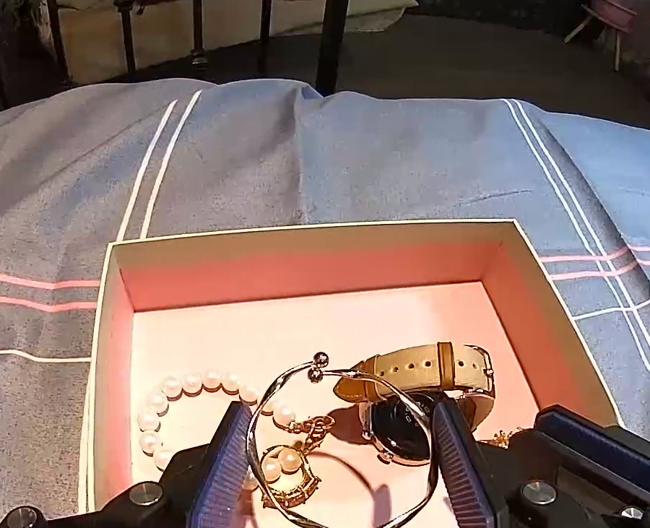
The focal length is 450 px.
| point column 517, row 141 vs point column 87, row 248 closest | point column 87, row 248 |
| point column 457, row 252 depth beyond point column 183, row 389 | 4cm |
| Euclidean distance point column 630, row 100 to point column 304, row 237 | 253cm |
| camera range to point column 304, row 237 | 19cm |
